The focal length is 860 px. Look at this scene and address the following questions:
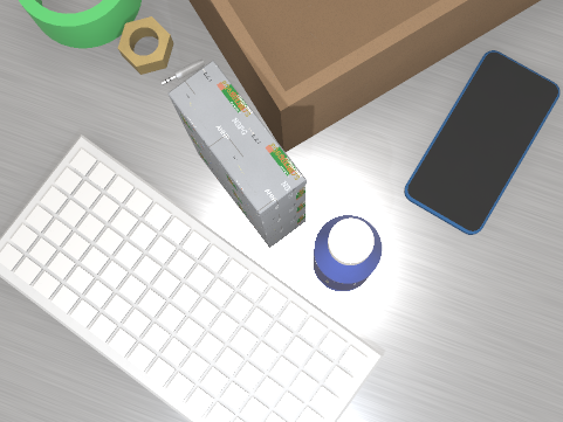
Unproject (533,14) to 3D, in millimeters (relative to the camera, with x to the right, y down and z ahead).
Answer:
(209, -164, 718)

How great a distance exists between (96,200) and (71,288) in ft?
0.238

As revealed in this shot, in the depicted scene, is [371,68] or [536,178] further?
[536,178]

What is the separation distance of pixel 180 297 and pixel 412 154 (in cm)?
22.0

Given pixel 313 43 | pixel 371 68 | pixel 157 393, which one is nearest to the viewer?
pixel 371 68

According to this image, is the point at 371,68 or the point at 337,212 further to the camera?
the point at 337,212

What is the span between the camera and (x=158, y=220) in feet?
2.224

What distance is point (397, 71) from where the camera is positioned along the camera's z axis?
667 mm

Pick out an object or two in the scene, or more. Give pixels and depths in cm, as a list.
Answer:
- nut (142, 32): 71.2 cm
- bottle (345, 253): 56.0 cm
- phone (481, 143): 69.1 cm

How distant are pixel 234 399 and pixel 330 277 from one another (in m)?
0.131

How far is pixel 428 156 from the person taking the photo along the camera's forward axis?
2.266ft

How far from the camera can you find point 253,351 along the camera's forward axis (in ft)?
2.170

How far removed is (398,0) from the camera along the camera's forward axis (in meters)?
0.719

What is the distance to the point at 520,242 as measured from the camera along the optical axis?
685 millimetres

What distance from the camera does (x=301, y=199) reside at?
0.583m

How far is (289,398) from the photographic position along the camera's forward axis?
0.652 m

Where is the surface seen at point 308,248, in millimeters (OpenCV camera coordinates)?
(22, 30, 688)

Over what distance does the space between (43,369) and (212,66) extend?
29.4 centimetres
